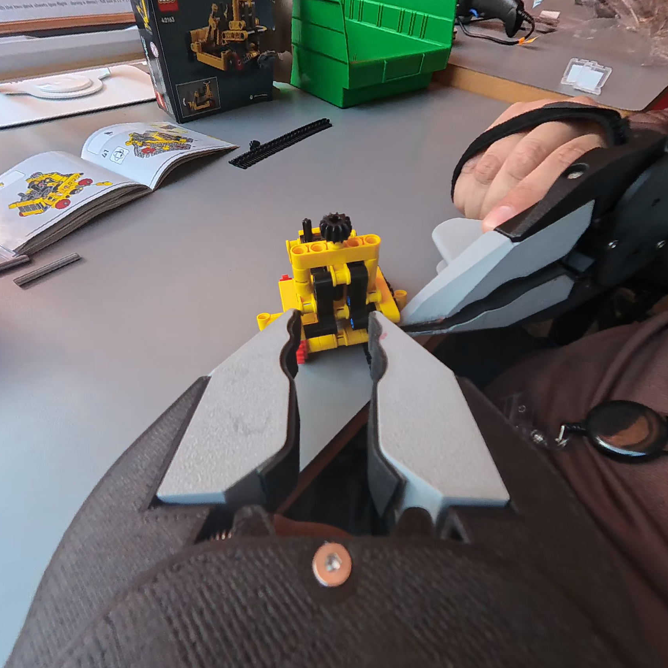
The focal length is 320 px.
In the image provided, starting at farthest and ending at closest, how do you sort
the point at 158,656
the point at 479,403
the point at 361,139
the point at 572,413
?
the point at 361,139
the point at 572,413
the point at 479,403
the point at 158,656

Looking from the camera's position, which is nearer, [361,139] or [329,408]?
[329,408]

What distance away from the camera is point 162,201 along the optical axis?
28.2cm

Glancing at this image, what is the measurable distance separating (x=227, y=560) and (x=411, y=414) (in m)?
0.051

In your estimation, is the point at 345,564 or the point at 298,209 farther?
the point at 298,209

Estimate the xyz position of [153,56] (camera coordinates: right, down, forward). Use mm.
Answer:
(-190, -291, 345)

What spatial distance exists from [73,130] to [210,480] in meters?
0.473

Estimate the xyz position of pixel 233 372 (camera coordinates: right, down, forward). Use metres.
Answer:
(-0.030, 0.012, 0.095)

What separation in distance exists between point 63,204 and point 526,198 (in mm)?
319

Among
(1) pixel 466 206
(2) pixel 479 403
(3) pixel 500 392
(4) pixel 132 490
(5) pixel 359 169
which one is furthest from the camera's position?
(5) pixel 359 169

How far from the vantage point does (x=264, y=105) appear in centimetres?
44.2

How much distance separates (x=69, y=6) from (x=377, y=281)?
42.8 centimetres

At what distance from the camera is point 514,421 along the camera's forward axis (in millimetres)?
217

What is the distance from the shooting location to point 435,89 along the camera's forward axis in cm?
51.7

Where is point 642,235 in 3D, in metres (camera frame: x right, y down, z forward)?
(0.162, -0.051, 0.166)

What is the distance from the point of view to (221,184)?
0.305 metres

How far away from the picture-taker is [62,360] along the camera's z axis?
6.98 inches

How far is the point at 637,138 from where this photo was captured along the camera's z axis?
0.143 metres

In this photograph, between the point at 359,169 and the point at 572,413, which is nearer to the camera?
the point at 572,413

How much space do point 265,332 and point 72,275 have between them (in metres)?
0.191

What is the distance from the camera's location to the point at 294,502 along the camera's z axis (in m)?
0.149

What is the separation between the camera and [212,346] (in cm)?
18.8

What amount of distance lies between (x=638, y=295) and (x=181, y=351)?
705mm
